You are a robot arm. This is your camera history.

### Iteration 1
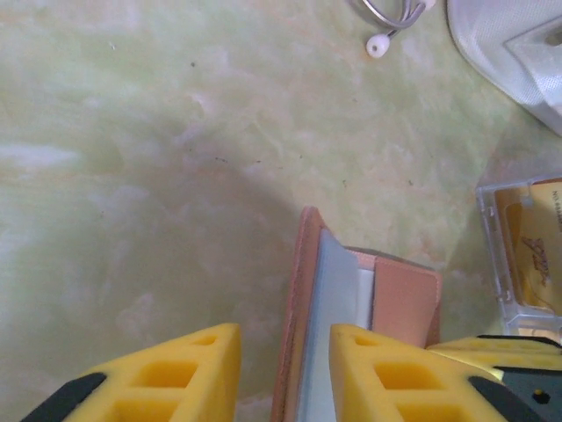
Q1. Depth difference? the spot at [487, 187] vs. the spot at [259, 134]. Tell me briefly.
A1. Roughly 9.5 cm farther from the camera.

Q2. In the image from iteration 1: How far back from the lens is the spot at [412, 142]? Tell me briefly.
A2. Depth: 21.2 cm.


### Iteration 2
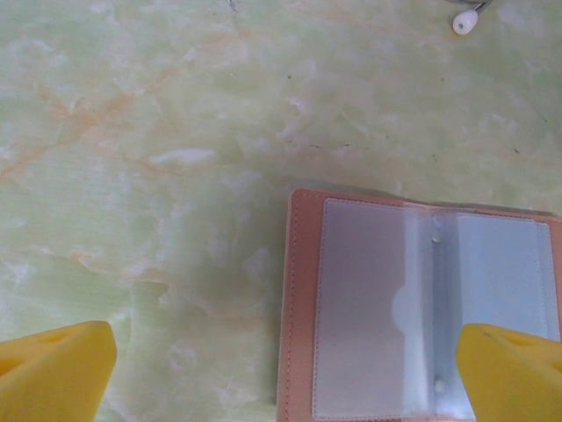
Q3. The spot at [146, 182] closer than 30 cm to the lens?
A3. Yes.

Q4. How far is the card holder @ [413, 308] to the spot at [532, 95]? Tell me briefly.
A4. Best guess: 15.3 cm.


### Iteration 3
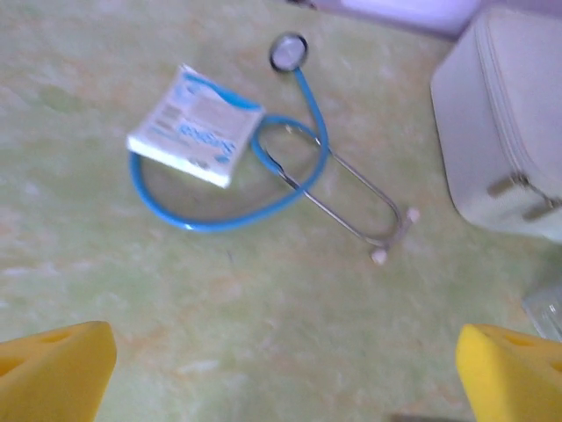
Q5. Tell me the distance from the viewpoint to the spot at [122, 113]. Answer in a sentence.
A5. It's 33.8 cm away.

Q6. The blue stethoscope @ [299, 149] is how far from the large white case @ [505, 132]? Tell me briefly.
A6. Roughly 18.6 cm.

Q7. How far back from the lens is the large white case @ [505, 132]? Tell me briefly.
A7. Roughly 29.7 cm.

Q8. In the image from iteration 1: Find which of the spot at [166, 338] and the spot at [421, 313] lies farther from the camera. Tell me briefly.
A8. The spot at [421, 313], I'd say.

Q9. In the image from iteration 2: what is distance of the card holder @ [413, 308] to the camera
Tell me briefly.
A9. 16.3 cm or so.

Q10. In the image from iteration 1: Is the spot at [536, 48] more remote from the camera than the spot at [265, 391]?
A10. Yes.

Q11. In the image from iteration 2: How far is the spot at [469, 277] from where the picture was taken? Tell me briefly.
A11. Roughly 17.0 cm.

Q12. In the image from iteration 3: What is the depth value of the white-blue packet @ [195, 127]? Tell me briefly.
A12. Depth: 32.5 cm.

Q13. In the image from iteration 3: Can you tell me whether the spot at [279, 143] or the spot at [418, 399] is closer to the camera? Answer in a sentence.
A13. The spot at [418, 399] is nearer.

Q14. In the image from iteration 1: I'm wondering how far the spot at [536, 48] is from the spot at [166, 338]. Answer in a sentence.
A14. I'd say 28.1 cm.

